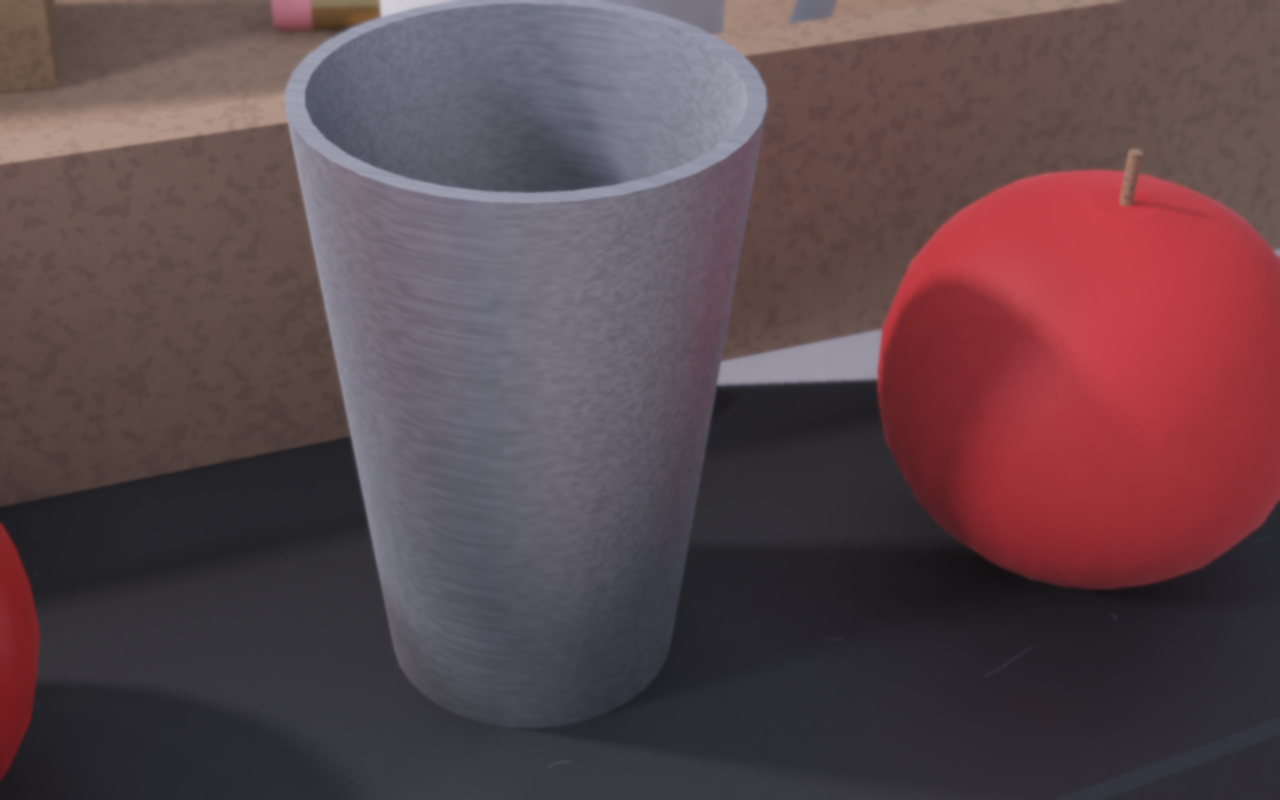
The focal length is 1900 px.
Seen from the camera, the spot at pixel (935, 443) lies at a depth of 34.4 centimetres.
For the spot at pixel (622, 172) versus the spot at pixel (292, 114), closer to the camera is the spot at pixel (292, 114).
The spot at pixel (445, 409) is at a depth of 29.1 centimetres.
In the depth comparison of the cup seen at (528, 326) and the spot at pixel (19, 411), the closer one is the cup seen at (528, 326).
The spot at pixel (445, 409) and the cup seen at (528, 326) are 2.2 centimetres apart.
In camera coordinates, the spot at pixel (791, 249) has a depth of 42.5 centimetres.
